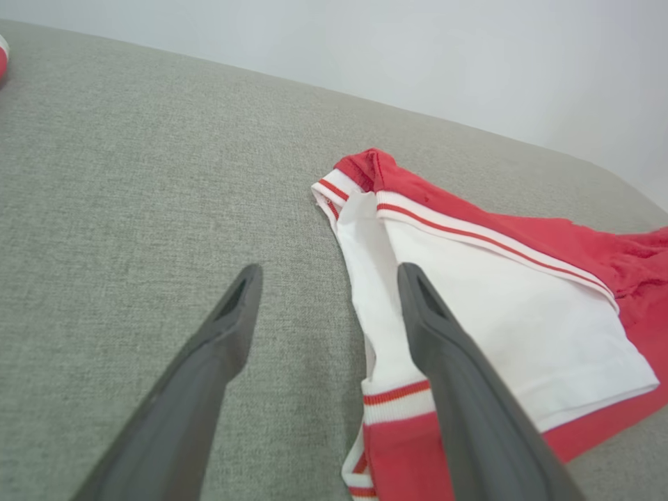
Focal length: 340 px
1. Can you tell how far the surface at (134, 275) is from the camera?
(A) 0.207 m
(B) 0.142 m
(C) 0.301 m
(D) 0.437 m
(B)
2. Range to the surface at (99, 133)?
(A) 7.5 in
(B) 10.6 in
(A)
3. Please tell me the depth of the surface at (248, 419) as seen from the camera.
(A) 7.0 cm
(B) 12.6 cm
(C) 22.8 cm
(B)
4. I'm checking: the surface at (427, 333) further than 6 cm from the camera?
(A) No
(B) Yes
(B)
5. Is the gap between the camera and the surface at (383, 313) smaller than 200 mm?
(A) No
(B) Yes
(B)
